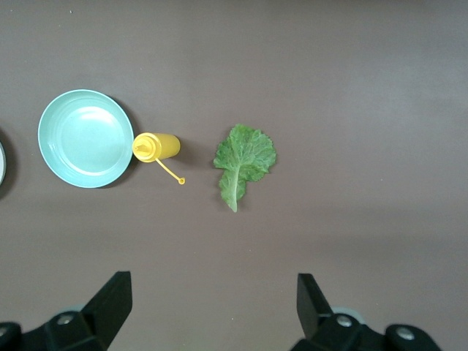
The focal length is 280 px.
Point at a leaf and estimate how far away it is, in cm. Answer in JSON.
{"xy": [246, 156], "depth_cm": 57.3}
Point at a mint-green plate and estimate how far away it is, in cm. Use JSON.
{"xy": [85, 133], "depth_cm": 58.8}
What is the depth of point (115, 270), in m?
0.64
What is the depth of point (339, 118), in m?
0.57
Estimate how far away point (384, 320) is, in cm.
63.1
